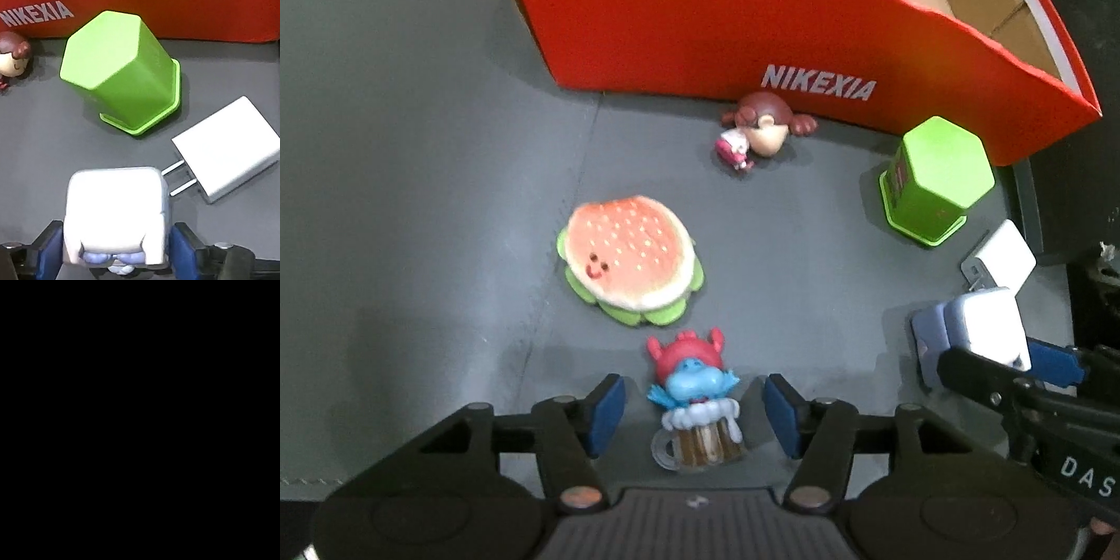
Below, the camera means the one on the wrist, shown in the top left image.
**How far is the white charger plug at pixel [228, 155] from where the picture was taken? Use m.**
0.164m

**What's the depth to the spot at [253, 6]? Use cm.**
16.9cm

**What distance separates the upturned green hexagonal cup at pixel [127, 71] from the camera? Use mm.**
161mm

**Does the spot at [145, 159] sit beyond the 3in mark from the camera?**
yes

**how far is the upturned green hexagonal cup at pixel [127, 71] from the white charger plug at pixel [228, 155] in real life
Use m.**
0.061m

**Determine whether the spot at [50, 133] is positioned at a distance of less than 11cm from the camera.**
no

